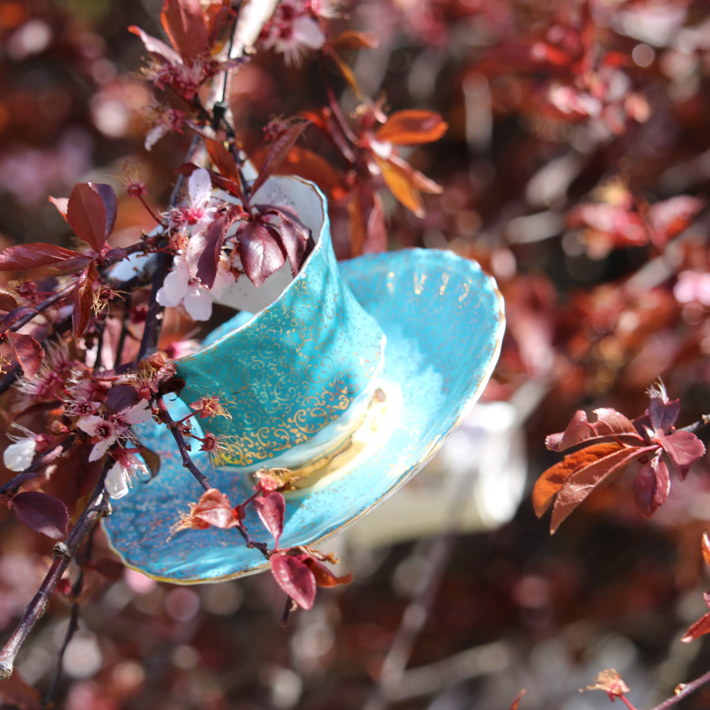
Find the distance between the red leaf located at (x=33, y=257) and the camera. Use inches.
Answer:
9.1 in.
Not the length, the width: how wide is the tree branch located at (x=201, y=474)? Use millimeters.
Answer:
About 2 mm across.
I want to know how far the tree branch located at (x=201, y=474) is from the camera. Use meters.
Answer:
It's about 0.234 m away.
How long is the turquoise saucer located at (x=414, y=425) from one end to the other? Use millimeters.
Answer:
Probably 141 mm.
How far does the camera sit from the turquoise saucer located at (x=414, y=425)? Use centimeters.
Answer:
Looks like 27.6 cm.
